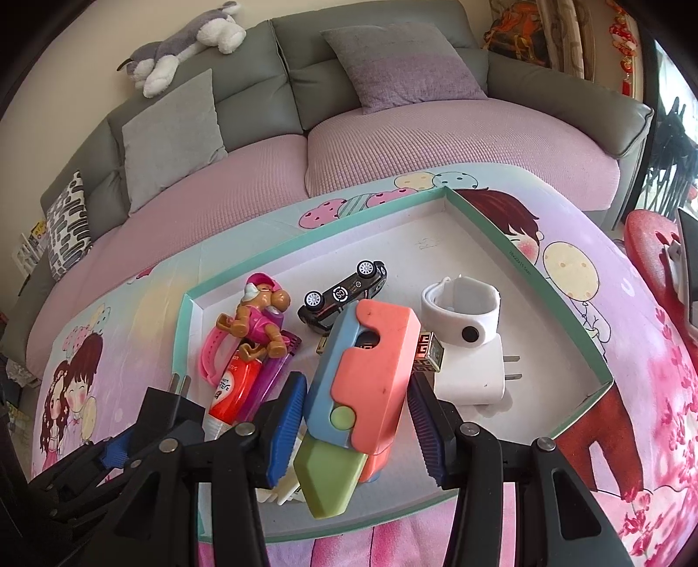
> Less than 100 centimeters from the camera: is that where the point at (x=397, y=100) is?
Yes
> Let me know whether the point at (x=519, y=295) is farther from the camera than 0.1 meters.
Yes
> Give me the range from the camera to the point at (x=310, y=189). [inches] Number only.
17.2
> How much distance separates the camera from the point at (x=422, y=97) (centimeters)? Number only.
56.2
